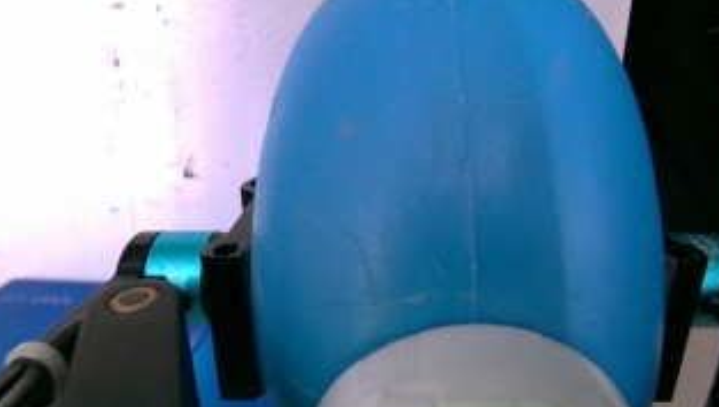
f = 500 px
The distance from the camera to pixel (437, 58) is 7 cm.
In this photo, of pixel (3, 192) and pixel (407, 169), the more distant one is pixel (3, 192).
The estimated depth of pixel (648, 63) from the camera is 37 cm.
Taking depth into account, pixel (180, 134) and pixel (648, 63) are 35 cm apart.
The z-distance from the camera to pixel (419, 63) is 7 cm.
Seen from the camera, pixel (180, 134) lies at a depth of 31 cm.
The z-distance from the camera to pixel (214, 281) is 8 cm.
